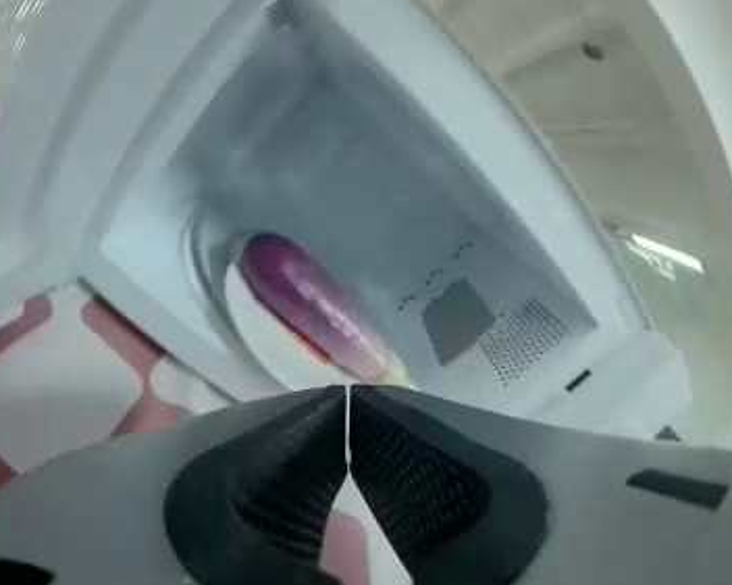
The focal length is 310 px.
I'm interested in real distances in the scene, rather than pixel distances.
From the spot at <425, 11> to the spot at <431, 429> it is 16.3 cm.
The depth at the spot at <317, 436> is 9.5 cm.
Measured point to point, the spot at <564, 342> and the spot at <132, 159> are 29.3 cm apart.
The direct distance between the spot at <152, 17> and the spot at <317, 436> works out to 15.4 cm.
